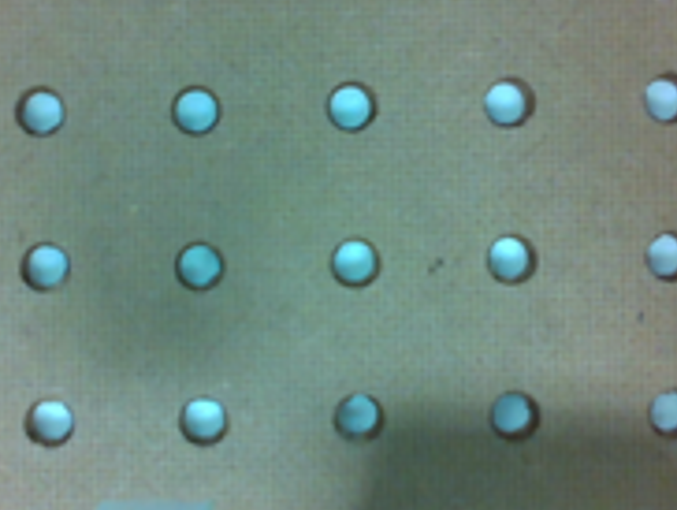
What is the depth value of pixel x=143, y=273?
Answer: 0.182 m
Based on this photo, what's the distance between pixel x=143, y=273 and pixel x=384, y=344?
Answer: 0.041 m
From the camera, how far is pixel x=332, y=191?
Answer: 0.183 m
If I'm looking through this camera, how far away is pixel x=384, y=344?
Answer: 0.185 m
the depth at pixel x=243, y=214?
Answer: 0.183 m
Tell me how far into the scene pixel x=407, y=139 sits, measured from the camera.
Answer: 0.184 m
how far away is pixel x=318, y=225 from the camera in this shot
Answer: 0.184 m
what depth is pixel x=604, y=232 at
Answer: 0.186 m
